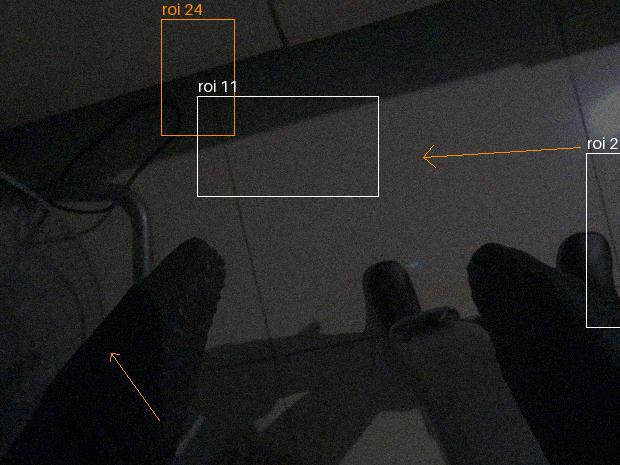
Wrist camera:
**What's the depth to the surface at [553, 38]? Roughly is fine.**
Approximately 24 in.

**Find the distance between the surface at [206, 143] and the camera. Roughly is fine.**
About 26 in.

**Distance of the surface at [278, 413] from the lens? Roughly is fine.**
The camera is 26 in from the surface at [278, 413].

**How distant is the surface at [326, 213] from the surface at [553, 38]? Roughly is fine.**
About 18 in apart.

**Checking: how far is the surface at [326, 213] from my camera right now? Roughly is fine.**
Looks like 26 in.

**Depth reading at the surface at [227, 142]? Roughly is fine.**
About 26 in.

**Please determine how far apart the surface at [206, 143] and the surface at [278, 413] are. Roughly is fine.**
Estimated: 19 in.

